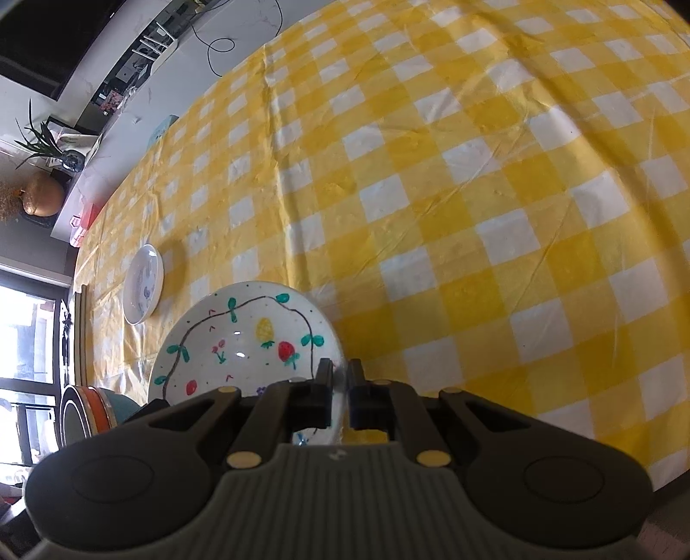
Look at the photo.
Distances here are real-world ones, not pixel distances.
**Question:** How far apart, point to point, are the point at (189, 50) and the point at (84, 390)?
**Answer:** 144.2 cm

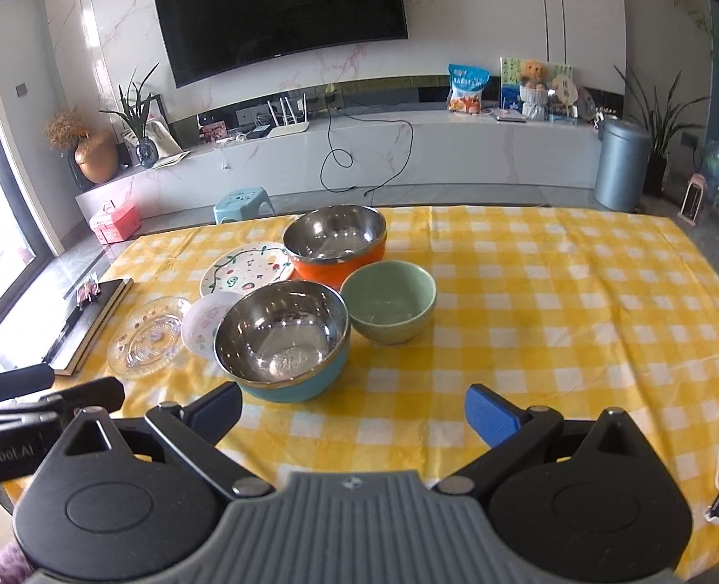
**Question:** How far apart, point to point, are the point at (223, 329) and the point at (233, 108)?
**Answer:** 176.6 cm

